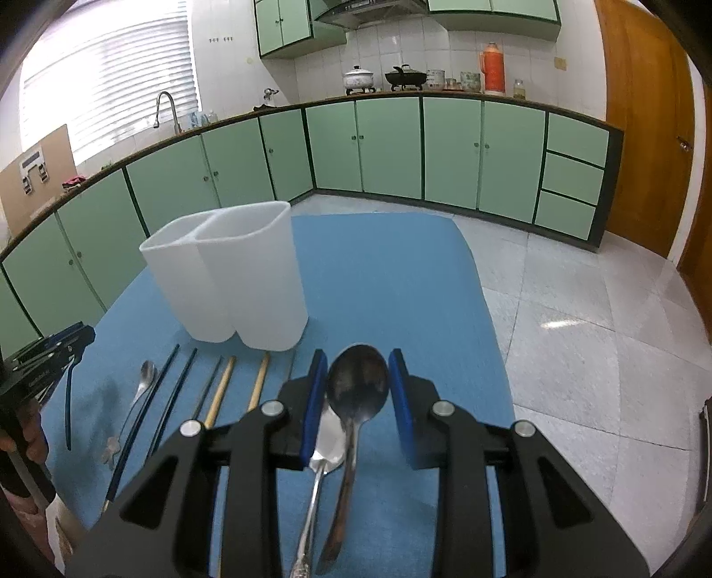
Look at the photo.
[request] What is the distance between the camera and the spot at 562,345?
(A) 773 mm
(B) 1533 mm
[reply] A
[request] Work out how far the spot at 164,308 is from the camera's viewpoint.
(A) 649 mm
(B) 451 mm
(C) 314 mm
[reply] C
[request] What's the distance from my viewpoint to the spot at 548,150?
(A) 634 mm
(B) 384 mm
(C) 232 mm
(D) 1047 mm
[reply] D
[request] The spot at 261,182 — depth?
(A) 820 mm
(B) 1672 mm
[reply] B
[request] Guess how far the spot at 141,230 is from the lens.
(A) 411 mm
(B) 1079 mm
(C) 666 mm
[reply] B
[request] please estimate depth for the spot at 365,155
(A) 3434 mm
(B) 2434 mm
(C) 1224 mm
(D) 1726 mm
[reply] D
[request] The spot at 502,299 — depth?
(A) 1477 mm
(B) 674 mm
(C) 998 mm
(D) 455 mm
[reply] C
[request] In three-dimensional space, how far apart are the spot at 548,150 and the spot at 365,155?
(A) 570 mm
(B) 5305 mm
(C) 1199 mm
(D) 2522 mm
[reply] C
